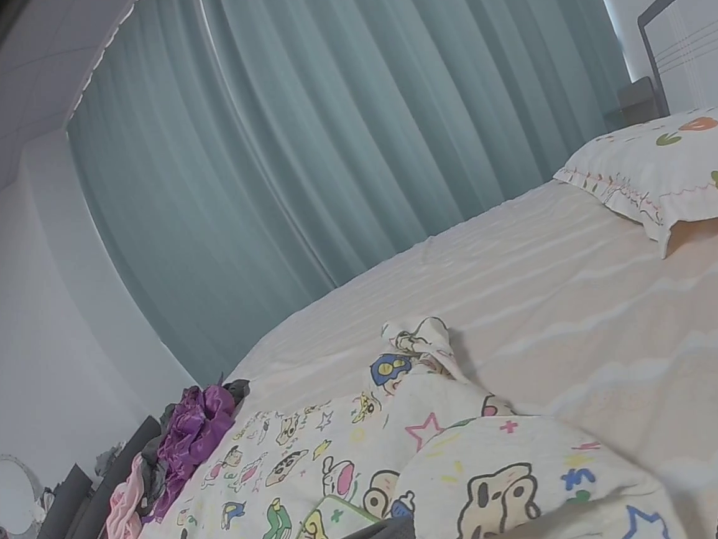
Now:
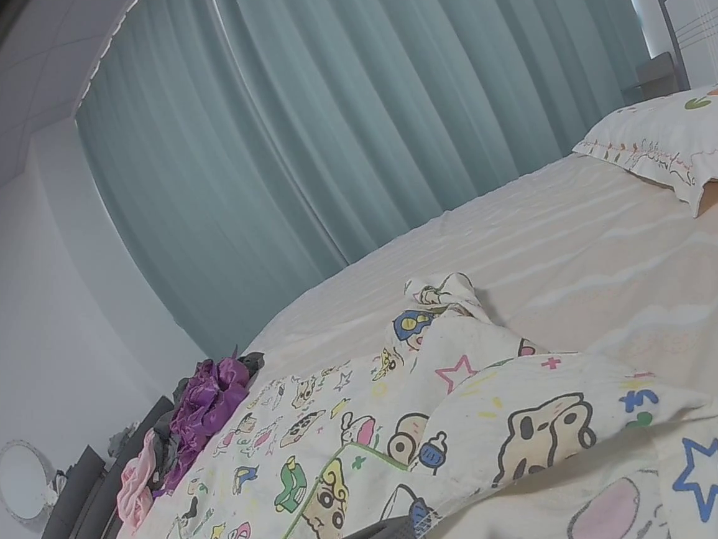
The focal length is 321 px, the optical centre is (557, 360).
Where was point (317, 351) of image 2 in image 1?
[300, 385]
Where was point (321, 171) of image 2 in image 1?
[307, 194]
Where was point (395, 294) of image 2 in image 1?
[376, 328]
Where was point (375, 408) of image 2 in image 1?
[354, 454]
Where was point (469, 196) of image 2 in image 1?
[452, 221]
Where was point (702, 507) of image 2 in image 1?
out of view
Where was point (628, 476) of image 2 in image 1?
[575, 538]
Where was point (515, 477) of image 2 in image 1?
out of view
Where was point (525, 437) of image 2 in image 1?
[481, 504]
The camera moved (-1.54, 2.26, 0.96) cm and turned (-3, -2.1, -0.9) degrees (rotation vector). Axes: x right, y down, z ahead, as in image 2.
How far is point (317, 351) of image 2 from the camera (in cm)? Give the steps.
Match in image 1: (300, 385)
Lens distortion: too large to triangulate
Estimated depth ≈ 41.1 cm
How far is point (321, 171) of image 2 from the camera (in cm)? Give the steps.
Match in image 1: (307, 194)
Lens distortion: too large to triangulate
Estimated depth ≈ 112.3 cm
